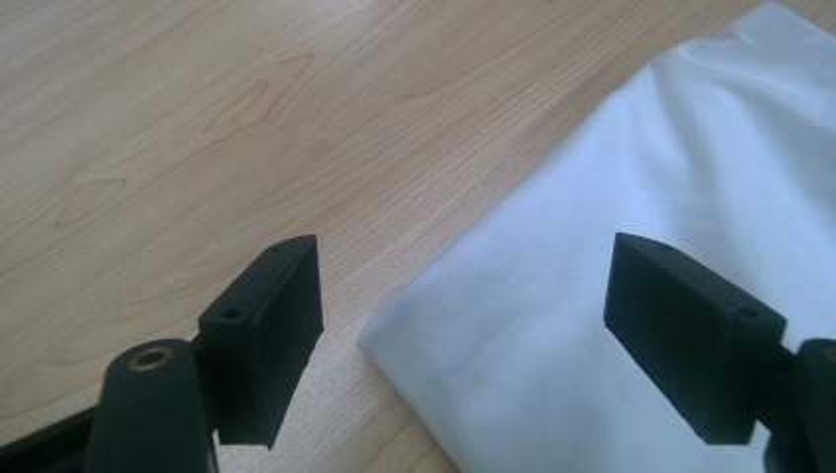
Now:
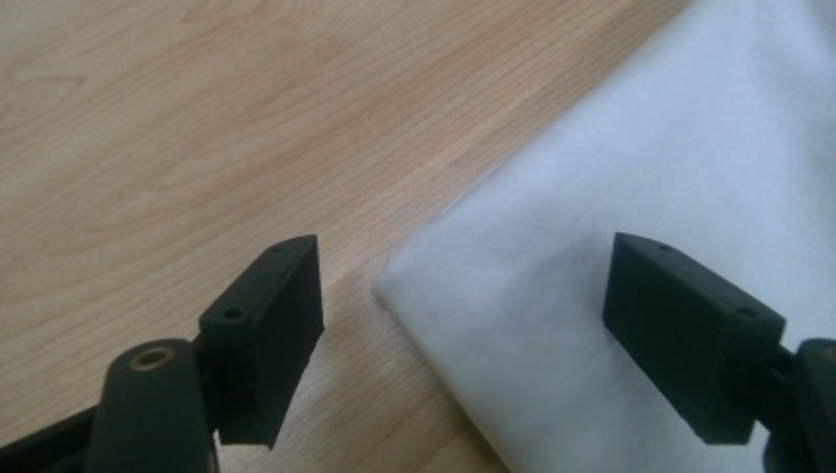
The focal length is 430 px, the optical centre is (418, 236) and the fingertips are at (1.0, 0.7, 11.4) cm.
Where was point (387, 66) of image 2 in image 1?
[366, 161]
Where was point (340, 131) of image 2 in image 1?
[330, 215]
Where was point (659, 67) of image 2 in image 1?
[577, 156]
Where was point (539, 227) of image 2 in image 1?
[479, 289]
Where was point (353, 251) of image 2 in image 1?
[343, 312]
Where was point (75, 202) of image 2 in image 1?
[122, 280]
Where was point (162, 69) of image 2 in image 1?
[188, 170]
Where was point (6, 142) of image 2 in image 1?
[67, 234]
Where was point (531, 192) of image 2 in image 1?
[469, 264]
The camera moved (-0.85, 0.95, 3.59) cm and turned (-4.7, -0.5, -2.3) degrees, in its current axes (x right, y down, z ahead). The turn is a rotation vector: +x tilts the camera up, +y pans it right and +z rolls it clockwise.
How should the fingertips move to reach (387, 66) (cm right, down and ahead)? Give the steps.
In image 1: (366, 161)
Lens distortion: small
Corrected for the turn = (366, 161) rotated by (4.7, 0.5, 2.3) degrees = (373, 122)
Parallax in y = 122 - 66 = 56 px
Pixels from centre = 122 - 236 = -114 px
Depth = (focal length · move down - pixels from centre · move ahead) / parallax = (430 · 0.95 - (-114) · 3.59) / 56 = (408.5 - (-409.26)) / 56 = 817.76 / 56 = 14.6 cm
Right of the camera = (x - centre x) · depth / focal length = (387 - 418) · 14.6 / 430 = -1.1 cm
Down from the camera = (y - centre y) · depth / focal length = (66 - 236) · 14.6 / 430 = -5.8 cm
Offset = (right, down, depth) - fingertips = (-1.1, -5.8, 14.6) - (1.0, 0.7, 11.4) = (-2.1, -6.5, 3.2) cm
Between the fingers? no
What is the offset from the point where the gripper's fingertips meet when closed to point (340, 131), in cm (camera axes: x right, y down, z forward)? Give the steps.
In image 1: (330, 215)
Lens distortion: small
Corrected for the turn = (330, 215) rotated by (4.7, 0.5, 2.3) degrees = (335, 176)
Parallax in y = 176 - 131 = 45 px
Pixels from centre = 176 - 236 = -60 px
Depth = (focal length · move down - pixels from centre · move ahead) / parallax = (430 · 0.95 - (-60) · 3.59) / 45 = (408.5 - (-215.4)) / 45 = 623.9 / 45 = 13.9 cm
Right of the camera = (x - centre x) · depth / focal length = (340 - 418) · 13.9 / 430 = -2.5 cm
Down from the camera = (y - centre y) · depth / focal length = (131 - 236) · 13.9 / 430 = -3.4 cm
Offset = (right, down, depth) - fingertips = (-2.5, -3.4, 13.9) - (1.0, 0.7, 11.4) = (-3.5, -4.1, 2.5) cm
Between the fingers? no
